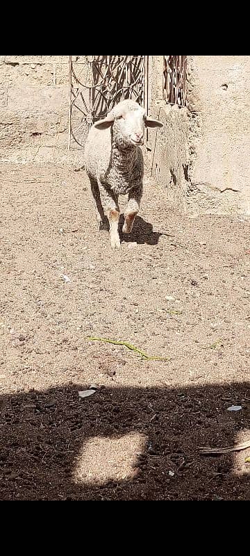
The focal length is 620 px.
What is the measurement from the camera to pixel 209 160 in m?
7.34

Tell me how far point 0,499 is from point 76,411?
83cm

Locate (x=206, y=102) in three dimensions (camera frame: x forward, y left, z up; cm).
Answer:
(719, -95, 203)

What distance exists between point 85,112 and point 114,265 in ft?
20.8

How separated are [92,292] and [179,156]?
3.38 metres

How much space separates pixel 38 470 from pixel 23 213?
17.3 ft

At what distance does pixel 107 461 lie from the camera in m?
3.03

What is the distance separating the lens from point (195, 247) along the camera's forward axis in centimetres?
645

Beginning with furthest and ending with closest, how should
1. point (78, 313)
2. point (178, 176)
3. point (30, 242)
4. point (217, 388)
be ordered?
point (178, 176) → point (30, 242) → point (78, 313) → point (217, 388)

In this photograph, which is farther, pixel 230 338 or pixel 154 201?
pixel 154 201

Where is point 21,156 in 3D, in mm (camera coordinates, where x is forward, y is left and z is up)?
(11500, 1913, 2260)

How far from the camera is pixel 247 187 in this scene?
7.43 m

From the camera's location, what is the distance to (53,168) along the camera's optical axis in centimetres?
1088

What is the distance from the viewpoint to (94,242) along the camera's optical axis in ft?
21.2

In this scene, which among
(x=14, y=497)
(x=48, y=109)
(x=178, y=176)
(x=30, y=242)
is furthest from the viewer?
(x=48, y=109)

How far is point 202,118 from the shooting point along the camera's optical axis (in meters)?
7.22

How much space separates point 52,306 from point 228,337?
1.44 metres

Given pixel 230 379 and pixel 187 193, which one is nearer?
pixel 230 379

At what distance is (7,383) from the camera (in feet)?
12.6

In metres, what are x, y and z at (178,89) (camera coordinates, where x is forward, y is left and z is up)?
(8.10, -0.69, 2.46)

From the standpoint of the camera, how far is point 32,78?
36.5 ft

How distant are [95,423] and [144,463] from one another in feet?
1.53

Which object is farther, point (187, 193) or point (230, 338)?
point (187, 193)
